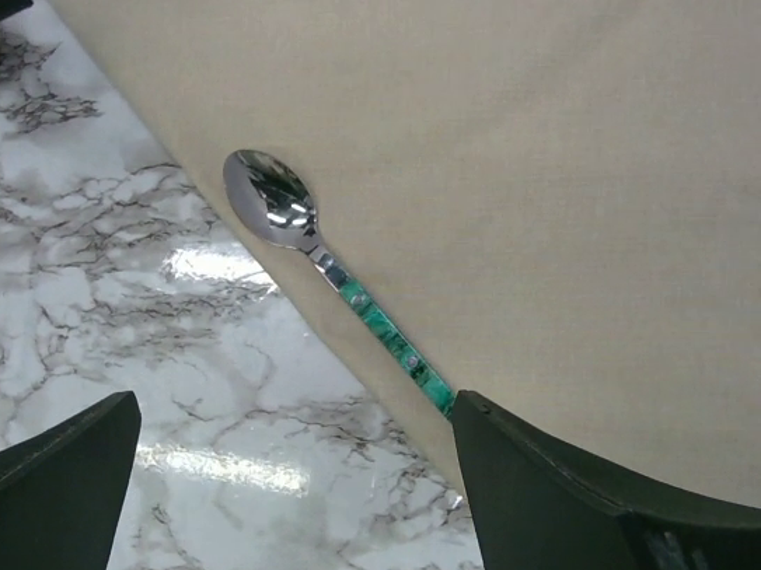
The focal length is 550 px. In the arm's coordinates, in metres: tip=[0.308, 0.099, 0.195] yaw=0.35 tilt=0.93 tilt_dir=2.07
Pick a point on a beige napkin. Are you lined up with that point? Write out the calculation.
Beige napkin: pixel (531, 168)
Where the gripper would land if lowered straight down: (365, 379)
Error right in the picture ≈ 0.096 m
Error up in the picture ≈ 0.116 m
Picture right, in the arm's axes = (cos(yaw), sin(yaw)) = (cos(0.35), sin(0.35)) = (0.939, 0.343)
Picture up, in the arm's axes = (-sin(yaw), cos(yaw)) = (-0.343, 0.939)
Move = error right × picture right + error up × picture up = 0.096 × (0.939, 0.343) + 0.116 × (-0.343, 0.939) = (0.050, 0.142) m
New position = tip + move = (0.308, 0.099) + (0.050, 0.142) = (0.358, 0.241) m
Distance to move = √(0.050² + 0.142²) = 0.151 m
Lined up (within 0.02 m)? 0.151 ≥ 0.02, so no
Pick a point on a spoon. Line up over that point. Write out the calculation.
Spoon: pixel (271, 198)
Where the gripper would land if lowered straight down: (365, 379)
Error right in the picture ≈ -0.049 m
Error up in the picture ≈ 0.103 m
Picture right, in the arm's axes = (cos(yaw), sin(yaw)) = (cos(0.35), sin(0.35)) = (0.939, 0.343)
Picture up, in the arm's axes = (-sin(yaw), cos(yaw)) = (-0.343, 0.939)
Move = error right × picture right + error up × picture up = -0.049 × (0.939, 0.343) + 0.103 × (-0.343, 0.939) = (-0.081, 0.080) m
New position = tip + move = (0.308, 0.099) + (-0.081, 0.080) = (0.227, 0.179) m
Distance to move = √((-0.081)² + 0.080²) = 0.114 m
Lined up to begin with (within 0.02 m)? 0.114 ≥ 0.02, so no
